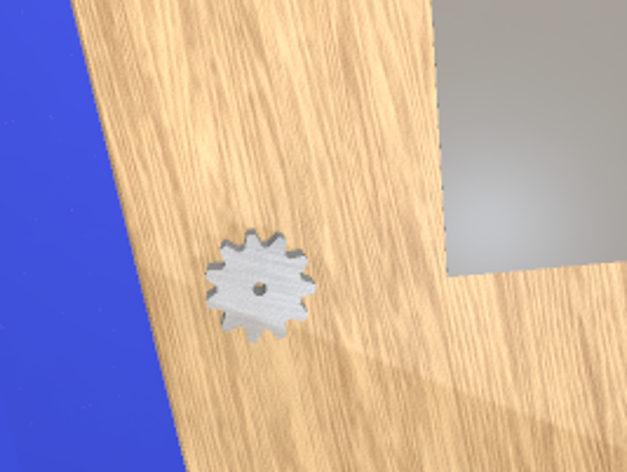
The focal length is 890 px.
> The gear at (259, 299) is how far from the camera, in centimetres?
40.1 cm.
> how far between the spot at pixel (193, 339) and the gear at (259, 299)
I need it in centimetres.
4.4 cm.
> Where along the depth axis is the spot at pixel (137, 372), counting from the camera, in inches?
52.9 in.
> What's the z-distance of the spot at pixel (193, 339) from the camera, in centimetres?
42.3 cm.
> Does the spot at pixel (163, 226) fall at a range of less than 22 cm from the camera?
No.
